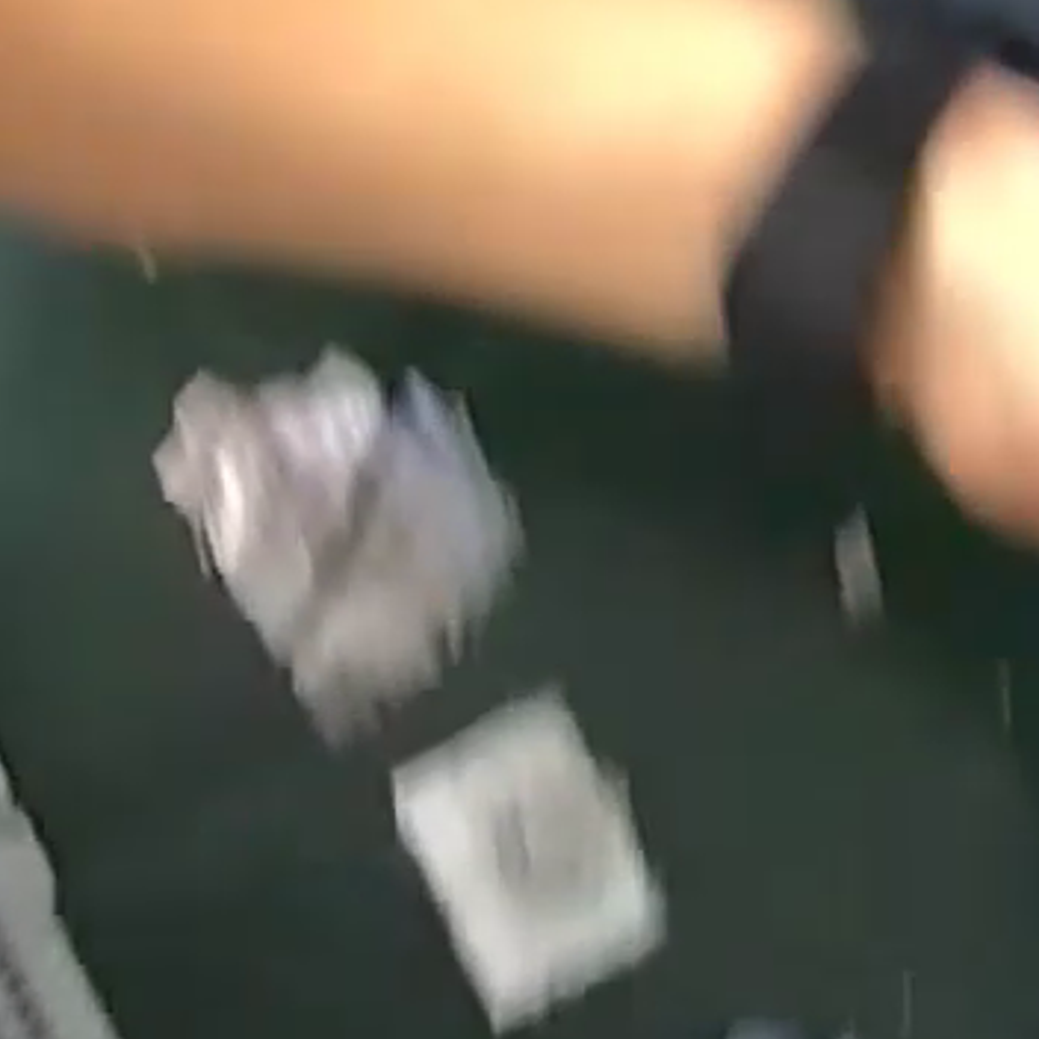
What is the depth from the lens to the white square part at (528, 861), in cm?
33.0
